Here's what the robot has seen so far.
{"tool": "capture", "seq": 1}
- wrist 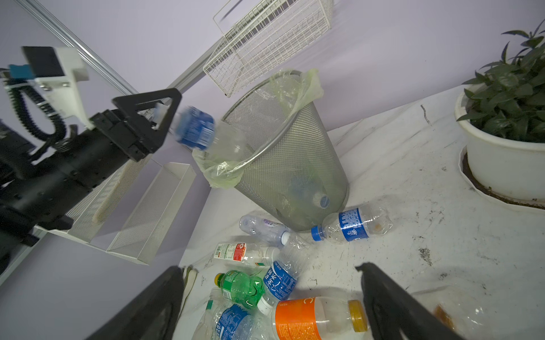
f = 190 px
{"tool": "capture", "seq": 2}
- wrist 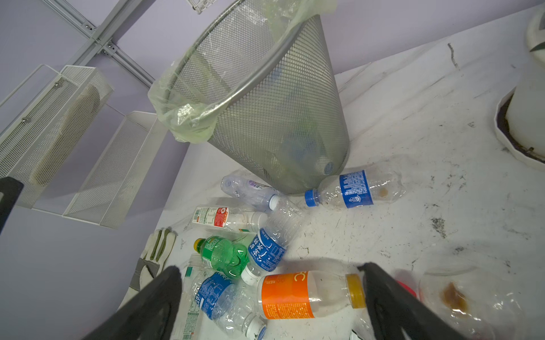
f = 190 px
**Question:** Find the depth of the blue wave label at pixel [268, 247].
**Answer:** around 34.1 cm

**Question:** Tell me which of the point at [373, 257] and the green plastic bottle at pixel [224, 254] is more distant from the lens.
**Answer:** the green plastic bottle at pixel [224, 254]

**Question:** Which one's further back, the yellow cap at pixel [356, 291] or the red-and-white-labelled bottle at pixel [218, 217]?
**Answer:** the red-and-white-labelled bottle

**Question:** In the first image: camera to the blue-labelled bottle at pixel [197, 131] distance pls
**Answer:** around 30.7 cm

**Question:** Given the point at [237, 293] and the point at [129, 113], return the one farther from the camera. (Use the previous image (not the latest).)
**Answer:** the point at [237, 293]

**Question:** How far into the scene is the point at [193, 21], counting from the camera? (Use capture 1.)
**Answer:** around 51.4 cm

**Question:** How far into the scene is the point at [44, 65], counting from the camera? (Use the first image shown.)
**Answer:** around 20.5 cm

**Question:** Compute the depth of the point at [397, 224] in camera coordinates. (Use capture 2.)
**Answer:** around 30.7 cm

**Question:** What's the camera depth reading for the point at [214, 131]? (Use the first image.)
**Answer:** around 32.3 cm

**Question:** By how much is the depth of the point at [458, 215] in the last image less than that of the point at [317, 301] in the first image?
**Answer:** 6.5 cm

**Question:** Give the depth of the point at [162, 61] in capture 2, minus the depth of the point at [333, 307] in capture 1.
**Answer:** 32.1 cm

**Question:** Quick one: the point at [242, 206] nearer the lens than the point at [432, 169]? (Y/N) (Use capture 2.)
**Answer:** N

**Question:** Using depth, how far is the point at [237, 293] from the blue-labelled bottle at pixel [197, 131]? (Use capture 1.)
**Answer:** around 35.3 cm

